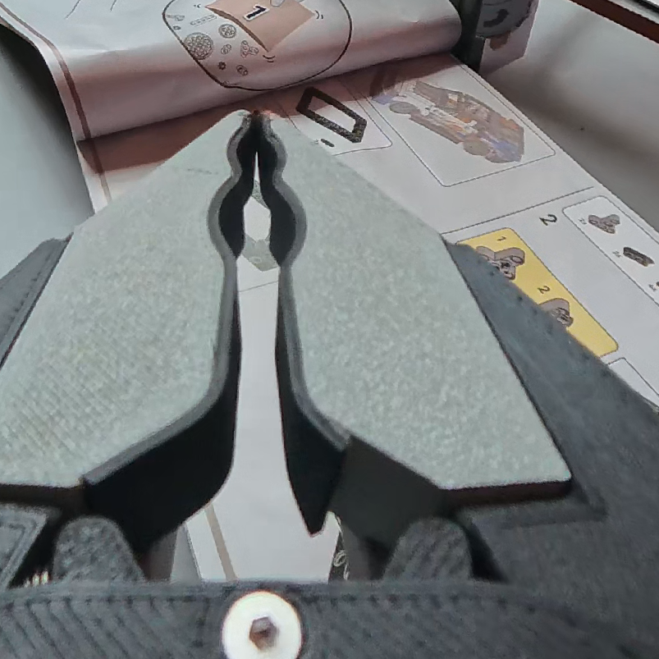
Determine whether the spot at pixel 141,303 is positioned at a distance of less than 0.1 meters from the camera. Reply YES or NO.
YES.
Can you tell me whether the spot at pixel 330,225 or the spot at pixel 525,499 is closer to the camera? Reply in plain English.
The spot at pixel 525,499 is closer.
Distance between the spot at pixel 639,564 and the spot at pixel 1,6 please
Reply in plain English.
About 0.332 meters.
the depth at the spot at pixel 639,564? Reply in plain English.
It's about 0.068 meters away.
